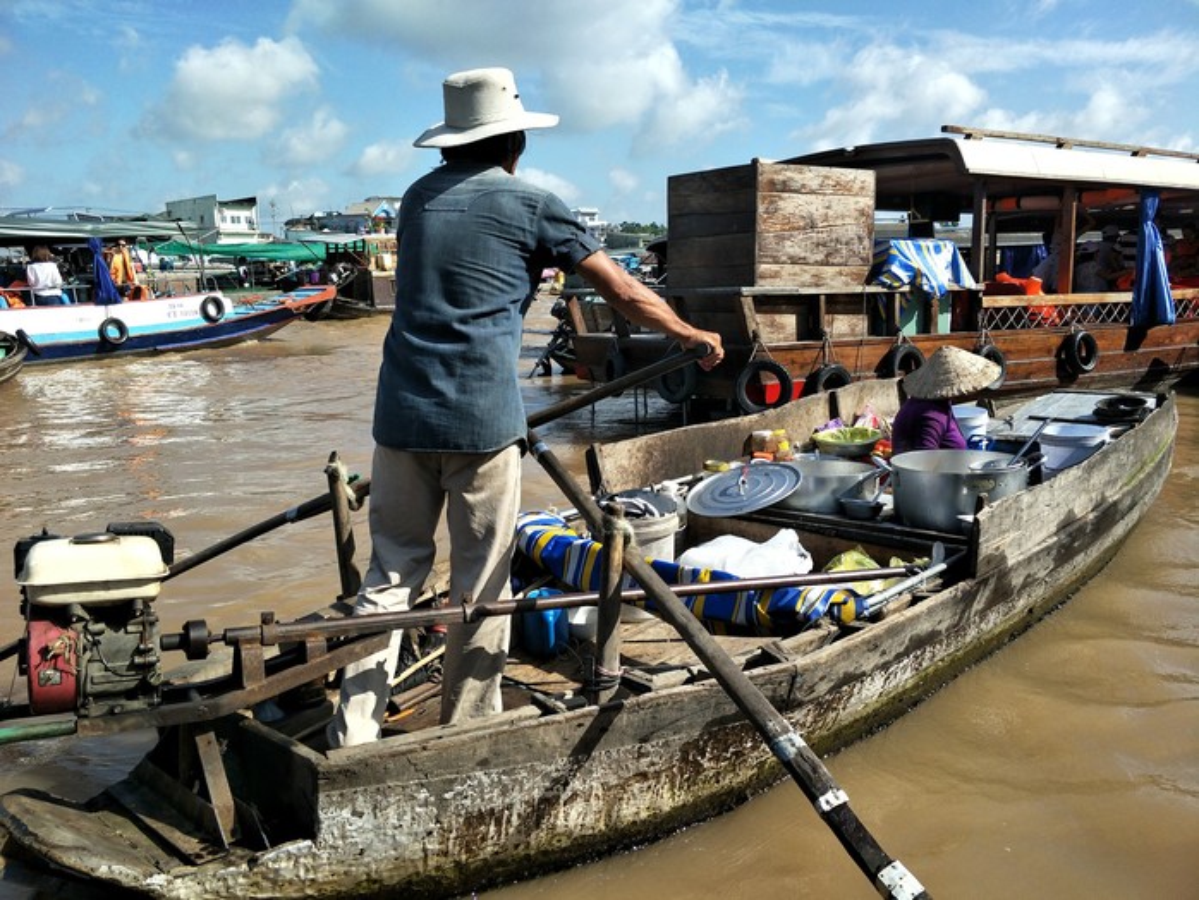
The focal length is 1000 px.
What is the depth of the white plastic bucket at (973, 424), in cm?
599.6
